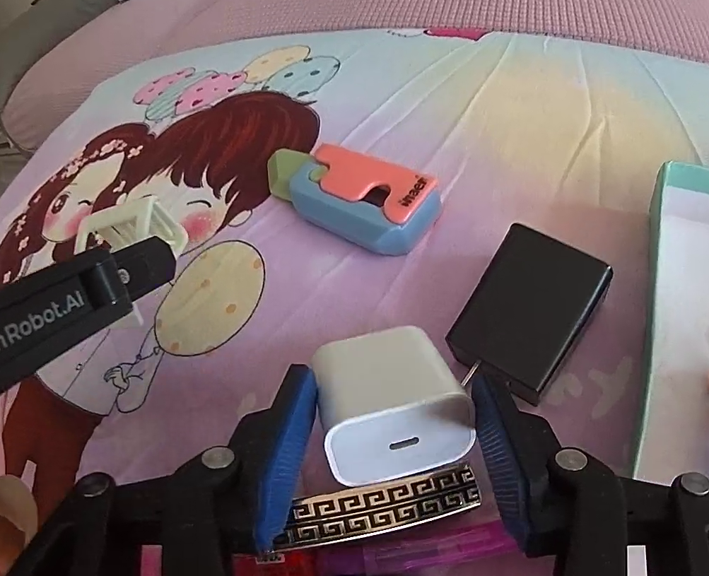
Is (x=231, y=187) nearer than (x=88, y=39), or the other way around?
(x=231, y=187)

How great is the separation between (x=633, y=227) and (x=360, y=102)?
17.6 centimetres

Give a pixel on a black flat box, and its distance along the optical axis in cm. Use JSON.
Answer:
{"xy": [530, 311], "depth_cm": 13.4}

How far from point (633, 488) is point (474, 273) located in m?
0.118

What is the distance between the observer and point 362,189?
18.9 cm

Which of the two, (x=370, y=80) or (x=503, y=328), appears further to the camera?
(x=370, y=80)

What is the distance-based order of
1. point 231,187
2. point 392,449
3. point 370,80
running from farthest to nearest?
point 370,80 > point 231,187 > point 392,449

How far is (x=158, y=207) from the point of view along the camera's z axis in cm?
16.9

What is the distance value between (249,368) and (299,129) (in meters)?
0.151

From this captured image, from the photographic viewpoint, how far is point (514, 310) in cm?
13.7

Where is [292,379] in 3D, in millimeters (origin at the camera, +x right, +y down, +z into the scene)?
(-17, 25, 115)

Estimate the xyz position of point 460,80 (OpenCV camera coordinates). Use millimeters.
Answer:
(65, -130, 244)

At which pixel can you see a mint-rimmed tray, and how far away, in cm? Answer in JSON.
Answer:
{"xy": [657, 258], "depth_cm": 12.1}

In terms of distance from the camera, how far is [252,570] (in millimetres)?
129

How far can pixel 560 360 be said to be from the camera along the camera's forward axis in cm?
12.5

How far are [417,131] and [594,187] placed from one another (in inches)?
3.96

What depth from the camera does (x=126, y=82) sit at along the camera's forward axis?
1.341ft

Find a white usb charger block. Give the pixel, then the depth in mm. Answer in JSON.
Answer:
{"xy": [392, 413], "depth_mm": 107}

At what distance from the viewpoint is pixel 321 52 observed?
31.2 cm

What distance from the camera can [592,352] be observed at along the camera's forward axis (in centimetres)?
14.4
